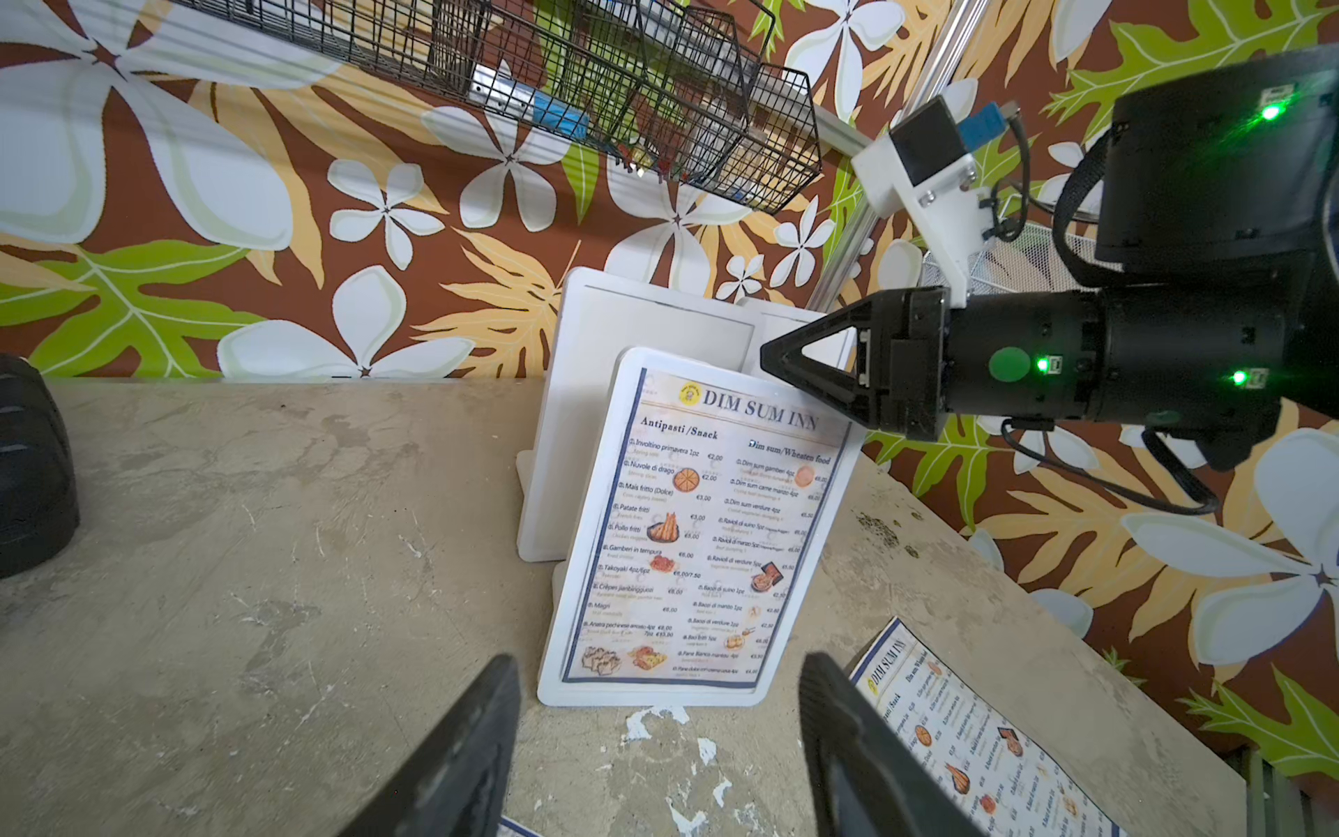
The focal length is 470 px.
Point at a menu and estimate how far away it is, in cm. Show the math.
Location: (727, 460)
Endpoints: (672, 683), (747, 394)
Span in the image = √((747 - 672)² + (683 - 394)²) = 299 px
True span ≈ 19.2 cm
Depth = focal length × true span / span in the image = 470 × 19.2 / 299 = 30.2 cm
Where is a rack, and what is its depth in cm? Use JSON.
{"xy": [644, 79], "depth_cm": 33.5}
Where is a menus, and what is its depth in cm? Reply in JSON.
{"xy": [997, 774], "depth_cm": 37.6}
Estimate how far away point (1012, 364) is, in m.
0.210
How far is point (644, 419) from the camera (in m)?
0.258
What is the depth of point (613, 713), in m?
0.309
